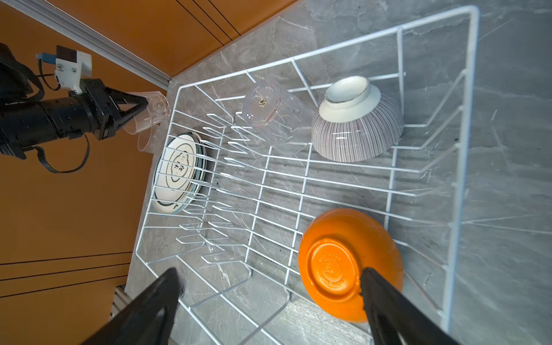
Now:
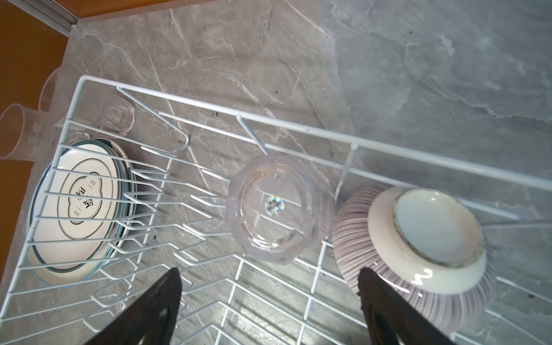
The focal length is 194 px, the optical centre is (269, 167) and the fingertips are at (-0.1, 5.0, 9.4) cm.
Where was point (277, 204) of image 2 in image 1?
[265, 100]
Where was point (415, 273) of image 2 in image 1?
[339, 114]
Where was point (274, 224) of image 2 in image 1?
[264, 111]
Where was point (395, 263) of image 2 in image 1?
[331, 117]
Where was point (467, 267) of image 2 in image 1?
[367, 99]
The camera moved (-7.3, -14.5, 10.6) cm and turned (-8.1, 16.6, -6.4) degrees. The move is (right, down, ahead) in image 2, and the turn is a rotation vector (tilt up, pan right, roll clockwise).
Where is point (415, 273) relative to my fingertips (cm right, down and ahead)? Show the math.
In image 1: (339, 114)
Lens distortion: small
Without the rotation = (339, 114) rotated by (8.1, -16.6, 6.4) degrees = (289, 93)
Shift in y = 93 - 273 = -180 px
Pixels from centre = 93 - 167 = -74 px
Depth = (focal length * move down - pixels from centre * move ahead) / shift = (194 * (-14.5) - (-74) * 10.6) / (-180) = (-2813 - (-784.4)) / (-180) = -2028.6 / (-180) = 11.3 cm
Right of the camera ≈ 8.5 cm
Down from the camera ≈ 5.8 cm
Offset = (right, down, depth) - fingertips = (8.5, 5.8, 11.3) - (-0.1, 5.0, 9.4) = (8.6, 0.8, 1.9) cm
Would the fingertips close on that exact spot? no
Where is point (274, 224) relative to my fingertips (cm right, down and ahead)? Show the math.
In image 1: (264, 111)
Lens distortion: small, but non-square pixels can throw off triangulation
Depth ≈ 12.6 cm
Right of the camera ≈ 0.3 cm
Down from the camera ≈ 3.5 cm
Offset = (right, down, depth) - fingertips = (0.3, 3.5, 12.6) - (-0.1, 5.0, 9.4) = (0.4, -1.5, 3.2) cm
Would the fingertips close on that exact spot? no
